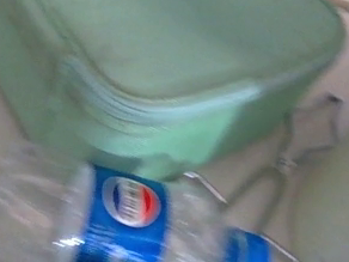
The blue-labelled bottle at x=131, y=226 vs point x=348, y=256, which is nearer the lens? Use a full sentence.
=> Comparing the blue-labelled bottle at x=131, y=226 with point x=348, y=256, the nearer to the camera is the blue-labelled bottle at x=131, y=226.
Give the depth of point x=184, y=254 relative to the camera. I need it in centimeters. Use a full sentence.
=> Looking through the camera, point x=184, y=254 is about 24.0 centimeters away.
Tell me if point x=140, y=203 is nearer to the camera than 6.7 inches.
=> no
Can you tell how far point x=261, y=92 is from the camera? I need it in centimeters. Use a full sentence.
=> Measured from the camera, point x=261, y=92 is 27.8 centimeters away.
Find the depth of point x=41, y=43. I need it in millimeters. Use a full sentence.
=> From the lens, point x=41, y=43 is about 240 millimeters away.
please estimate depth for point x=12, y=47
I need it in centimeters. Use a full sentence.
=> Looking through the camera, point x=12, y=47 is about 26.8 centimeters away.
